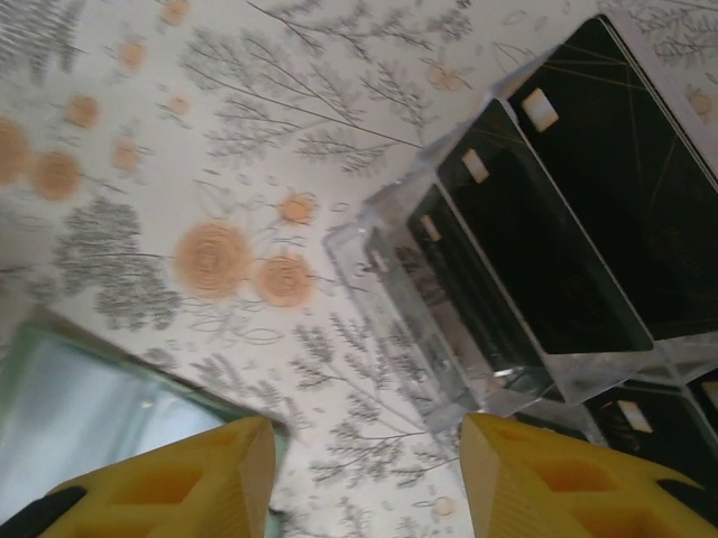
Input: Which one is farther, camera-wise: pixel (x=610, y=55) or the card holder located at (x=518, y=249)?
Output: the card holder located at (x=518, y=249)
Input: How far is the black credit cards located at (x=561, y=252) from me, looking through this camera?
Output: 134 mm
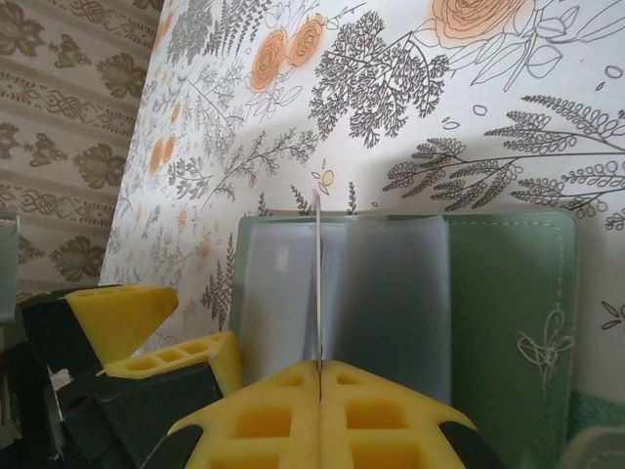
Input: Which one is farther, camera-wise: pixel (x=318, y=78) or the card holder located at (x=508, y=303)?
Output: pixel (x=318, y=78)
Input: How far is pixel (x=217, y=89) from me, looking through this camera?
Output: 303 mm
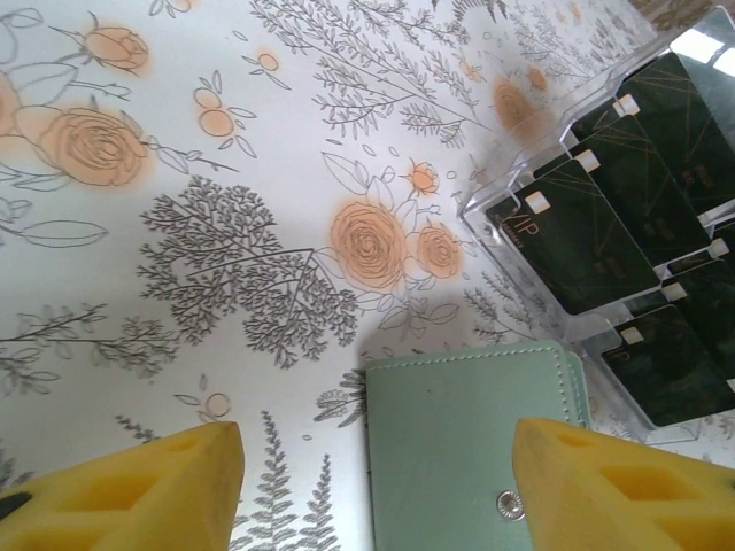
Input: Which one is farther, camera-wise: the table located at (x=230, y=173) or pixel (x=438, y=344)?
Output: pixel (x=438, y=344)
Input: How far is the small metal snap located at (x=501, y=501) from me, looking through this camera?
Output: 142 mm
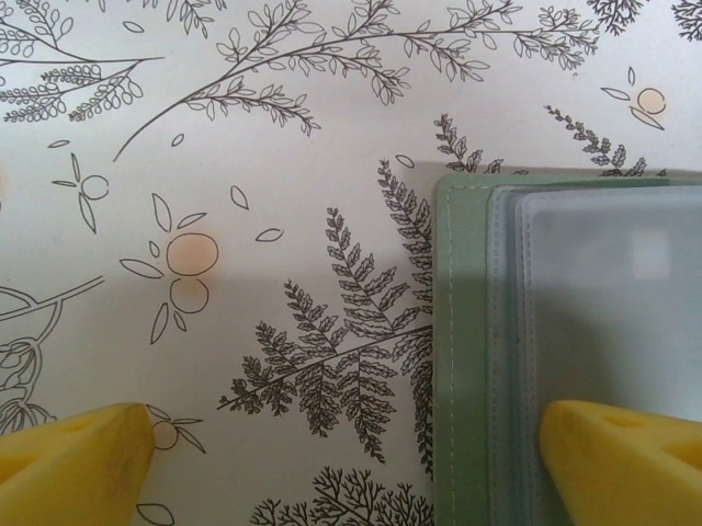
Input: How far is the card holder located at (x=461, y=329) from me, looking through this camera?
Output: 98 mm
